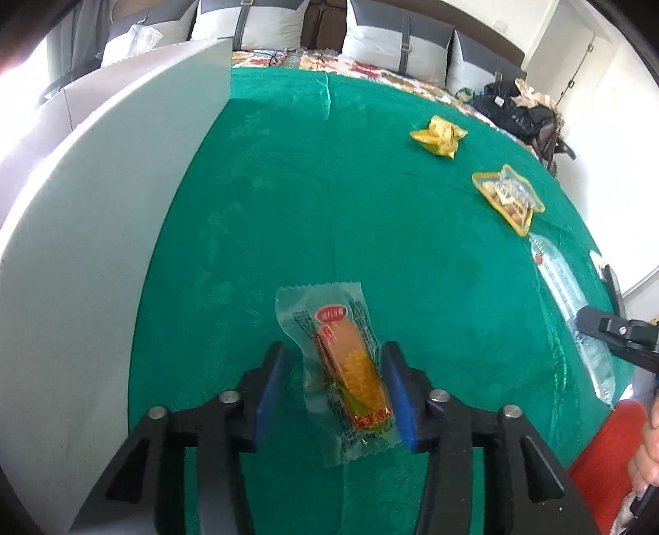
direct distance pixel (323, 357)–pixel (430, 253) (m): 0.122
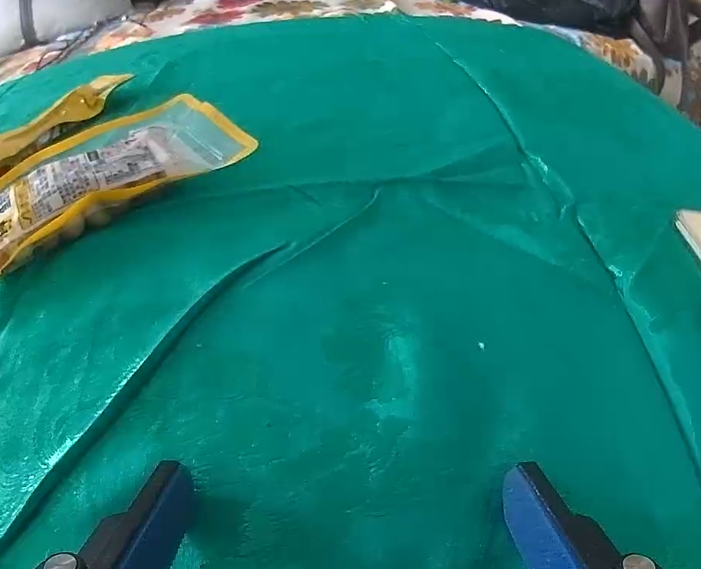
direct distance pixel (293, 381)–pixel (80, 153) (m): 0.166
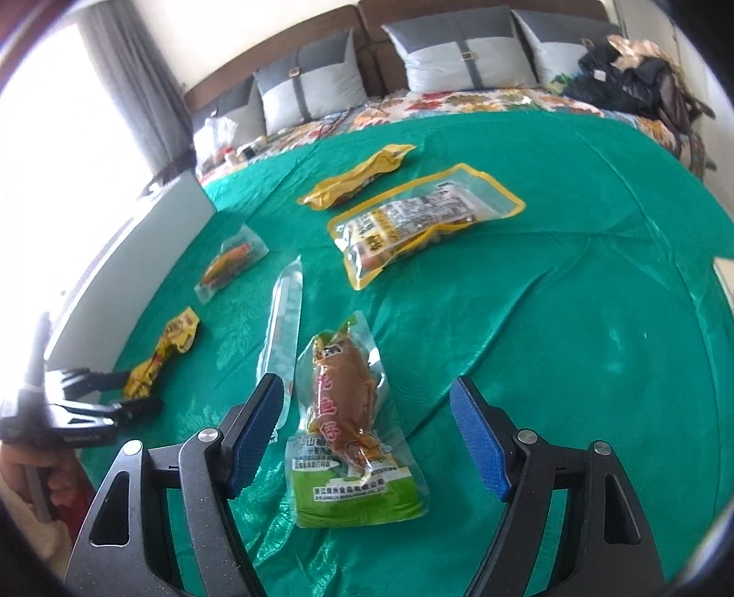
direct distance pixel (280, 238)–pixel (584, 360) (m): 0.297
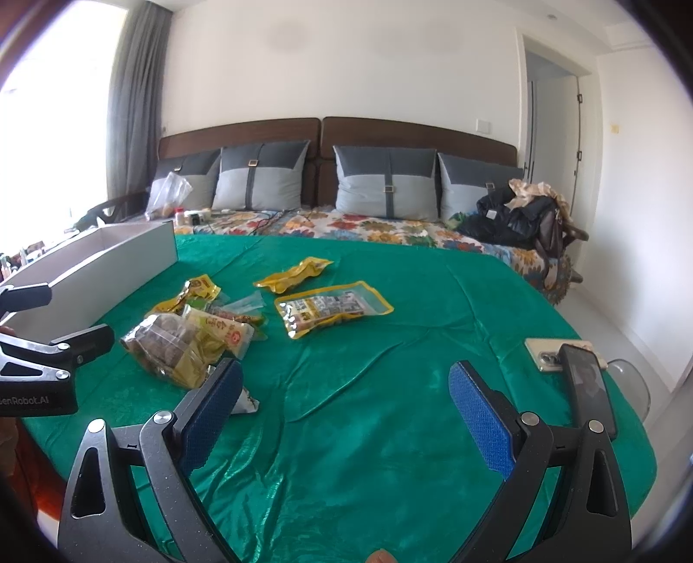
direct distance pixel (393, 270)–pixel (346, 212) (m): 0.905
